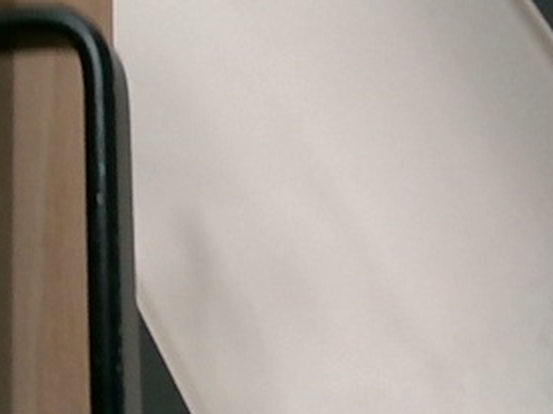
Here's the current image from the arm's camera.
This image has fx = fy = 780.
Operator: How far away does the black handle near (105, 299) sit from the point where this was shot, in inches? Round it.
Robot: 6 inches.
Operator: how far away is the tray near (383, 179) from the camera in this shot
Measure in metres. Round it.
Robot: 0.43 metres.
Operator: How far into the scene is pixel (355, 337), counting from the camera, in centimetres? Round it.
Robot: 41 centimetres.
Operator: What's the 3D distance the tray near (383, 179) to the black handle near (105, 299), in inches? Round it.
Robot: 11 inches.
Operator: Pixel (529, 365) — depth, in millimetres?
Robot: 397 millimetres.
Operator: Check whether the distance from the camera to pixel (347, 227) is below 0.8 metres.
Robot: Yes.
